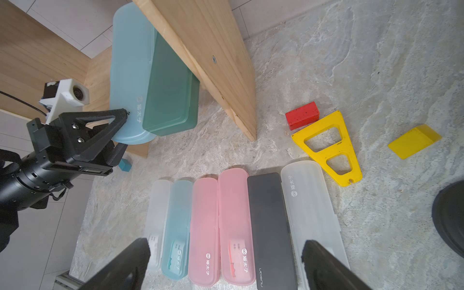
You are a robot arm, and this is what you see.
Question: In image coordinates, must the red block located at (303, 116) move up or down to reach the pink pencil case located at (235, 241)?
Answer: down

Question: in this photo, which way does the pink pencil case located at (235, 241) have to slide to end up at the small yellow block located at (405, 148): right or left?
Answer: right

Question: I need the pink pencil case located at (235, 241) at the yellow triangular block located at (334, 120). Do I move it left or right in the picture?
Answer: right

Question: In the photo, does the small yellow block located at (405, 148) lie right or left of the red block located at (303, 116)?
Answer: right

Question: With the yellow triangular block located at (334, 120) as the reference, is the pink pencil case located at (235, 241) down or up on screen?
Answer: down

Question: With a forward move of 100 millimetres, do the fingertips end up short of where they'd be level with the pink pencil case located at (235, 241)? (yes/no)
Answer: yes

